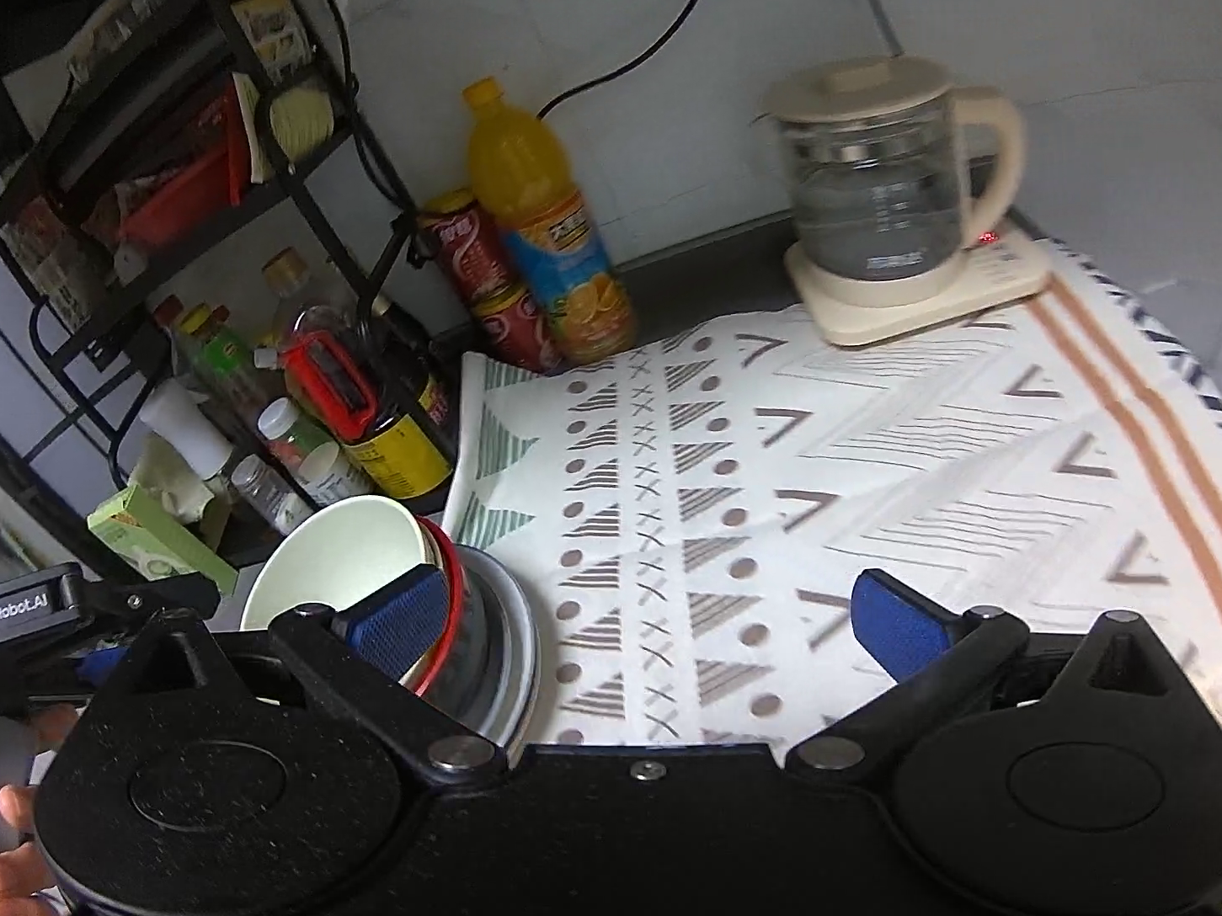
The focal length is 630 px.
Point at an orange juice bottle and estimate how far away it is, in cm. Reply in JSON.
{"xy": [515, 159], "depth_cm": 44.9}
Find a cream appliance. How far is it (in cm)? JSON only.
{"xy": [894, 251], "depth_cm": 43.1}
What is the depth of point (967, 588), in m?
0.323
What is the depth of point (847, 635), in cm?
33.2
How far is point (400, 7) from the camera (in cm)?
41.1
